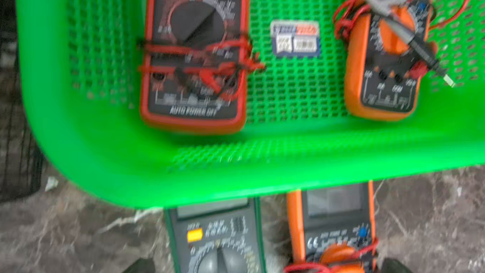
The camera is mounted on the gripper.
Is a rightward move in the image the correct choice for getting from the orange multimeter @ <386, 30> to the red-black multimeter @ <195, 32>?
no

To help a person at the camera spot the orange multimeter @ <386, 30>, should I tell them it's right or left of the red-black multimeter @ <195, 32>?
right

